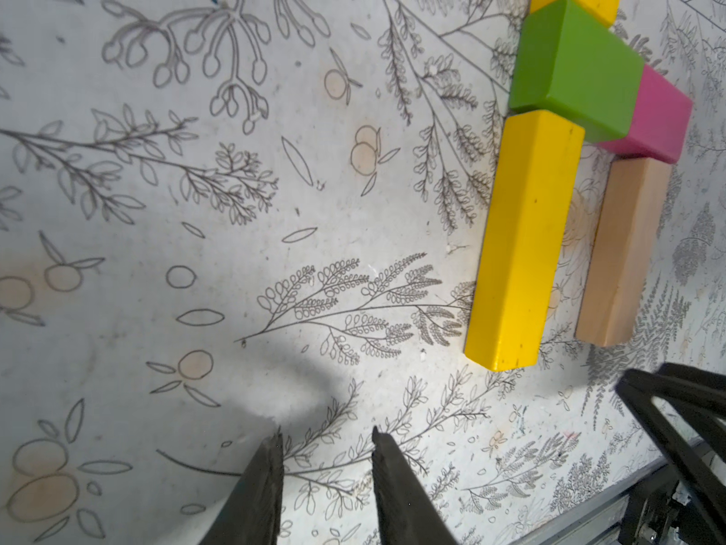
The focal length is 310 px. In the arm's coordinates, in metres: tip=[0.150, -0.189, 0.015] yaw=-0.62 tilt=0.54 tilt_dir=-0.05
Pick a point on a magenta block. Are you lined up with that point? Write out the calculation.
Magenta block: pixel (654, 139)
Where the gripper would land: (308, 429)
Gap right in the picture ~ 0.168 m
Gap up in the picture ~ 0.098 m
Picture right, in the arm's axes = (cos(yaw), sin(yaw)) = (cos(-0.62), sin(-0.62)) = (0.814, -0.581)
Picture up, in the arm's axes = (-sin(yaw), cos(yaw)) = (0.581, 0.814)
Move = gap right * picture right + gap up * picture up = 0.168 * (0.814, -0.581) + 0.098 * (0.581, 0.814) = (0.194, -0.018) m
Goal = tip + move = (0.150, -0.189) + (0.194, -0.018) = (0.344, -0.207) m
Length of the move = sqrt(0.194**2 + (-0.018)**2) = 0.195 m
Lined up (within 0.02 m)? 0.195 >= 0.02, so no
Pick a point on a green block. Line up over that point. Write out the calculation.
Green block: pixel (578, 71)
Where the gripper would land: (308, 429)
Gap right in the picture ~ 0.096 m
Gap up in the picture ~ 0.112 m
Picture right, in the arm's axes = (cos(yaw), sin(yaw)) = (cos(-0.62), sin(-0.62)) = (0.814, -0.581)
Picture up, in the arm's axes = (-sin(yaw), cos(yaw)) = (0.581, 0.814)
Move = gap right * picture right + gap up * picture up = 0.096 * (0.814, -0.581) + 0.112 * (0.581, 0.814) = (0.143, 0.035) m
Goal = tip + move = (0.150, -0.189) + (0.143, 0.035) = (0.293, -0.154) m
Length of the move = sqrt(0.143**2 + 0.035**2) = 0.147 m
Lined up before the move (within 0.02 m)? 0.147 >= 0.02, so no
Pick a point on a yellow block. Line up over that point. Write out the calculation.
Yellow block: pixel (542, 141)
Where the gripper would land: (308, 429)
Gap right in the picture ~ 0.083 m
Gap up in the picture ~ 0.090 m
Picture right, in the arm's axes = (cos(yaw), sin(yaw)) = (cos(-0.62), sin(-0.62)) = (0.814, -0.581)
Picture up, in the arm's axes = (-sin(yaw), cos(yaw)) = (0.581, 0.814)
Move = gap right * picture right + gap up * picture up = 0.083 * (0.814, -0.581) + 0.090 * (0.581, 0.814) = (0.120, 0.025) m
Goal = tip + move = (0.150, -0.189) + (0.120, 0.025) = (0.270, -0.164) m
Length of the move = sqrt(0.120**2 + 0.025**2) = 0.123 m
Lined up before the move (within 0.02 m)? 0.123 >= 0.02, so no
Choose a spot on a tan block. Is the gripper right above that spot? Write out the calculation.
Tan block: pixel (636, 190)
Where the gripper would land: (308, 429)
Gap right in the picture ~ 0.168 m
Gap up in the picture ~ 0.077 m
Picture right, in the arm's axes = (cos(yaw), sin(yaw)) = (cos(-0.62), sin(-0.62)) = (0.814, -0.581)
Picture up, in the arm's axes = (-sin(yaw), cos(yaw)) = (0.581, 0.814)
Move = gap right * picture right + gap up * picture up = 0.168 * (0.814, -0.581) + 0.077 * (0.581, 0.814) = (0.181, -0.035) m
Goal = tip + move = (0.150, -0.189) + (0.181, -0.035) = (0.331, -0.224) m
Length of the move = sqrt(0.181**2 + (-0.035)**2) = 0.184 m
Lined up (within 0.02 m)? 0.184 >= 0.02, so no
